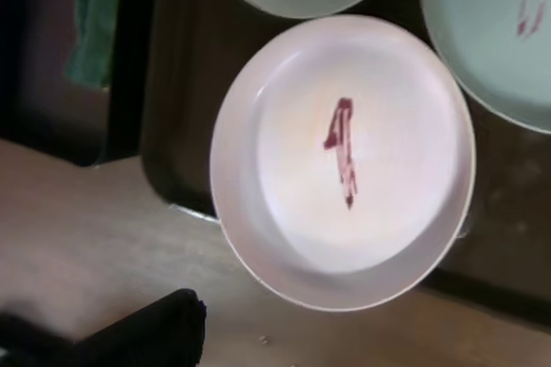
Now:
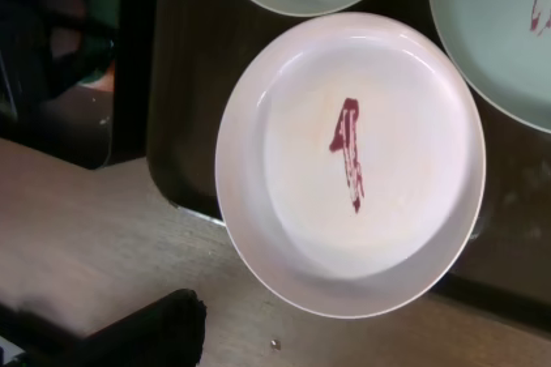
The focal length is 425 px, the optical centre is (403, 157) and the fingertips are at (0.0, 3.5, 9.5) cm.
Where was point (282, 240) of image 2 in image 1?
[275, 235]
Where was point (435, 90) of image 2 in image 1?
[427, 91]
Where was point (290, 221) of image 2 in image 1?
[283, 217]
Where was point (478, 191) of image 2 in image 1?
[467, 189]
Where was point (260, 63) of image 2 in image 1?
[257, 62]
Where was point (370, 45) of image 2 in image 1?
[364, 46]
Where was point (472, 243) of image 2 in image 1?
[461, 239]
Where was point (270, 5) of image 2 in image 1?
[268, 8]
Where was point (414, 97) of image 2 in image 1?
[407, 97]
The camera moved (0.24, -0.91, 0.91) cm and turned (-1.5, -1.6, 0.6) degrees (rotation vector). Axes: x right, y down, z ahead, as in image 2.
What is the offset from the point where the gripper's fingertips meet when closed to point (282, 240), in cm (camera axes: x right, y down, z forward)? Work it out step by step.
In image 1: (275, 235)
Lens distortion: small
Corrected for the turn = (275, 235) rotated by (1.5, 1.6, -0.6) degrees = (289, 224)
Parallax in y = 224 - 240 = -16 px
Pixels from centre = 224 - 157 = 67 px
Depth = (focal length * move down - pixels from centre * move ahead) / parallax = (425 * (-0.91) - 67 * 0.91) / (-16) = (-386.75 - 60.97) / (-16) = -447.72 / (-16) = 28.0 cm
Right of the camera = (x - centre x) * depth / focal length = (282 - 403) * 28.0 / 425 = -8.0 cm
Down from the camera = (y - centre y) * depth / focal length = (240 - 157) * 28.0 / 425 = 5.5 cm
From the fingertips = (right, down, depth) - fingertips = (-8.0, 5.5, 28.0) - (0.0, 3.5, 9.5) = (-8.0, 2.0, 18.5) cm
Between the fingers? no
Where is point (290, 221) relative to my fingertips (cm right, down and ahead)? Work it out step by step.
In image 1: (283, 217)
Lens distortion: small
Corrected for the turn = (283, 217) rotated by (1.5, 1.6, -0.6) degrees = (297, 206)
Parallax in y = 206 - 221 = -15 px
Pixels from centre = 206 - 157 = 49 px
Depth = (focal length * move down - pixels from centre * move ahead) / parallax = (425 * (-0.91) - 49 * 0.91) / (-15) = (-386.75 - 44.59) / (-15) = -431.34 / (-15) = 28.8 cm
Right of the camera = (x - centre x) * depth / focal length = (290 - 403) * 28.8 / 425 = -7.7 cm
Down from the camera = (y - centre y) * depth / focal length = (221 - 157) * 28.8 / 425 = 4.3 cm
From the fingertips = (right, down, depth) - fingertips = (-7.7, 4.3, 28.8) - (0.0, 3.5, 9.5) = (-7.7, 0.8, 19.3) cm
Between the fingers? no
